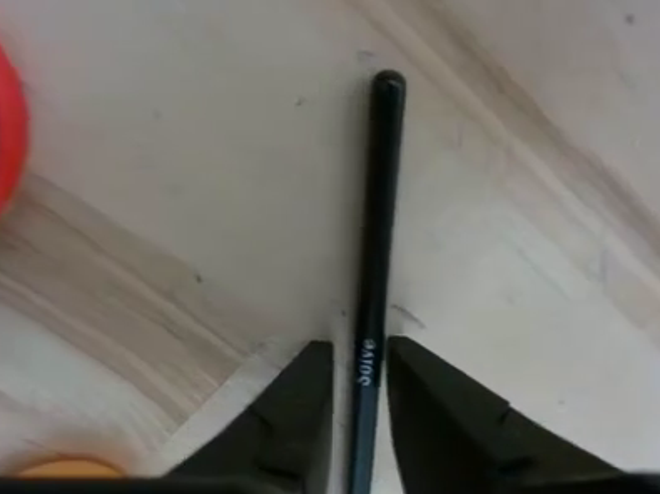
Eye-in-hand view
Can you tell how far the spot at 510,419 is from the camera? 2.8 in
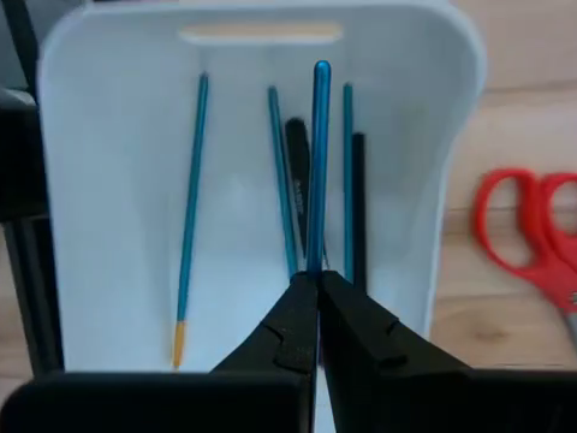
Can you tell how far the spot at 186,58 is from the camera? 7.7 in
